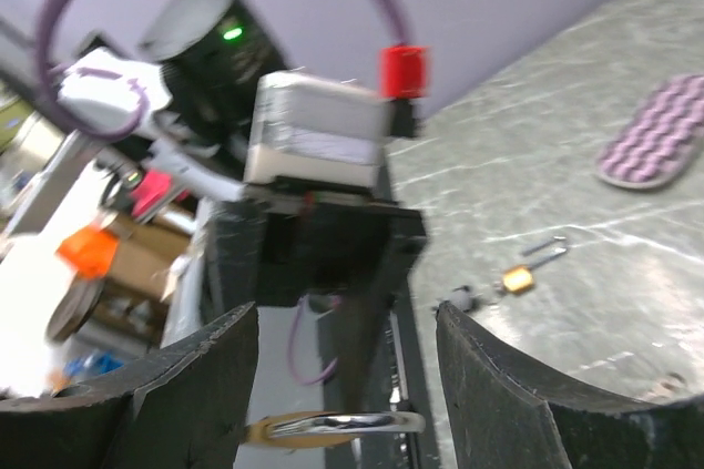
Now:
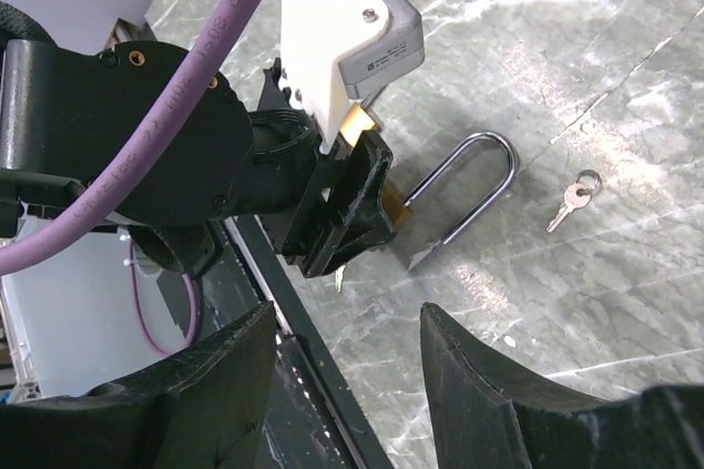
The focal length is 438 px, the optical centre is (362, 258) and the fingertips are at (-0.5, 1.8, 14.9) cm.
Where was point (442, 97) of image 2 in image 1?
[586, 285]
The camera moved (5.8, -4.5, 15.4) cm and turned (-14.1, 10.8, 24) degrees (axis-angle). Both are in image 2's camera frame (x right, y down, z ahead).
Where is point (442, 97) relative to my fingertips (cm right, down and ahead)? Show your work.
Match in image 1: (586, 285)
Lens distortion: small, but the shift is too small to rely on once the turn is undone
Estimated depth ≈ 32.2 cm
Right of the camera = (x - centre x) * depth / focal length = (442 - 362) * 32.2 / 438 = 5.9 cm
Down from the camera = (y - centre y) * depth / focal length = (97 - 258) * 32.2 / 438 = -11.8 cm
Offset = (right, down, depth) - fingertips = (5.9, -11.8, 32.2) - (-0.5, 1.8, 14.9) = (6.4, -13.6, 17.3) cm
Between the fingers? no
